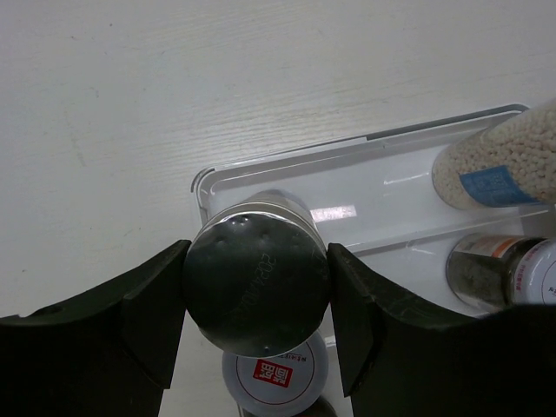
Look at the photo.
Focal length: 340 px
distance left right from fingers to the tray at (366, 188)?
Just about 8.6 cm right.
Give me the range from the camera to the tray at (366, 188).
I'd estimate 29.3 cm.
